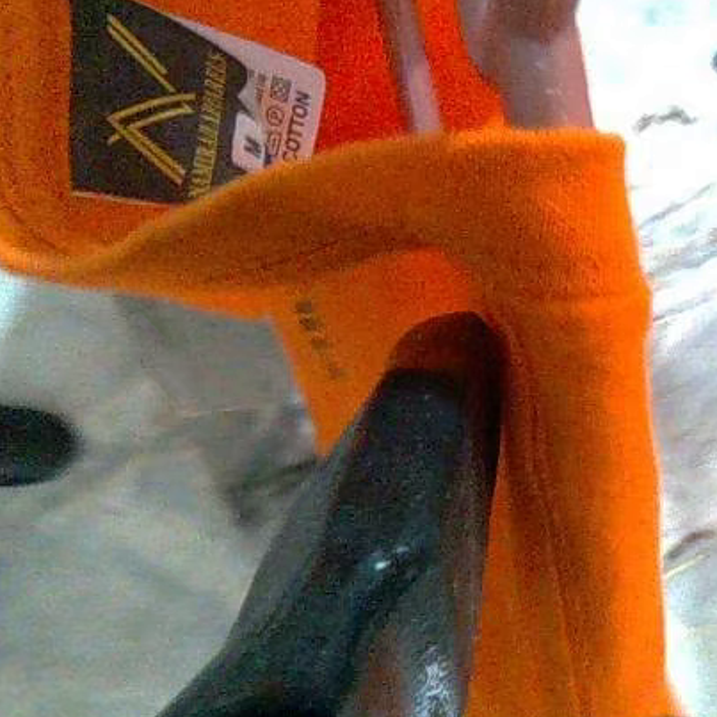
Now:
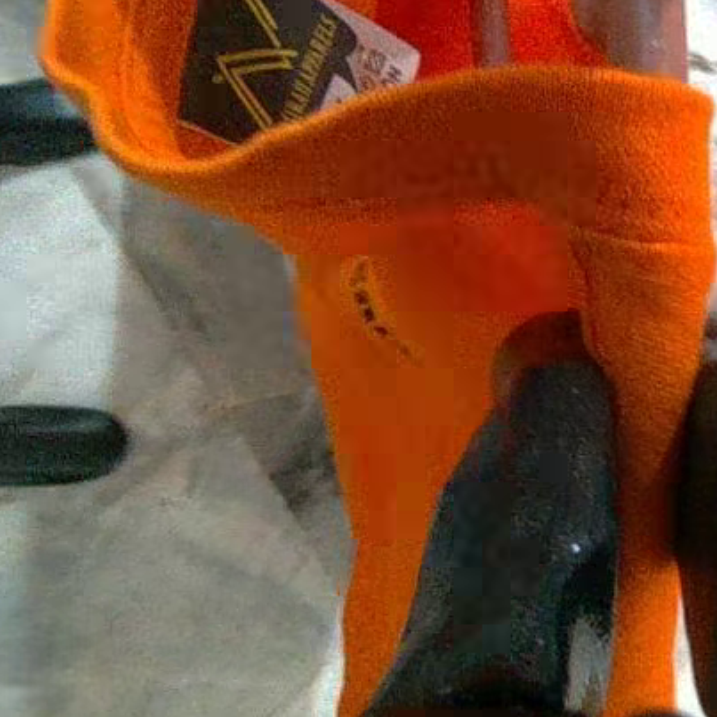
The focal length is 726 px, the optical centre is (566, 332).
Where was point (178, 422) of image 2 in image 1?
[134, 429]
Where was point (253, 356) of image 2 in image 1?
[215, 369]
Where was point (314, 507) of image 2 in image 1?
[262, 524]
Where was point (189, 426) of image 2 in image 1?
[145, 433]
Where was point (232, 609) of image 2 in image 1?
[169, 623]
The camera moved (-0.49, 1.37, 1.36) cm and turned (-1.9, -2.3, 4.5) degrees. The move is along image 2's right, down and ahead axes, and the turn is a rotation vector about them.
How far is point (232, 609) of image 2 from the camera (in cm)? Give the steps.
Same point in image 1: (169, 623)
Lens distortion: small
With the camera's turn undone = (169, 623) rotated by (1.9, 2.3, -4.5) degrees = (233, 618)
Parallax in y = 618 - 609 = 9 px, too small to triangulate
Estimated depth ~ 68.5 cm
